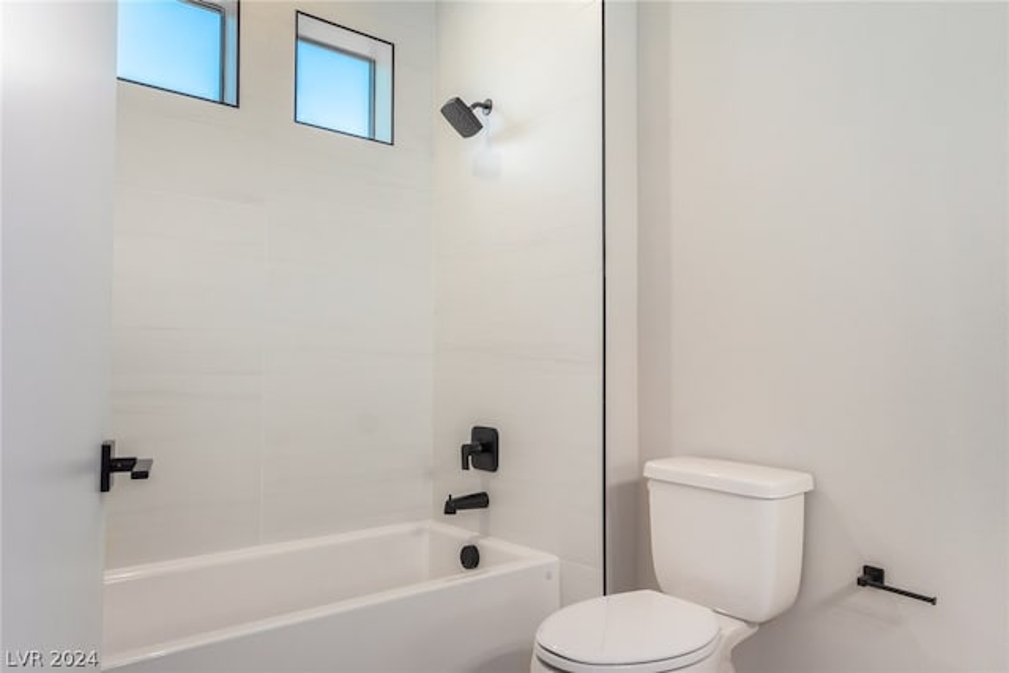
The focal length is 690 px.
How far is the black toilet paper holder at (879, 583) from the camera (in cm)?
161.2
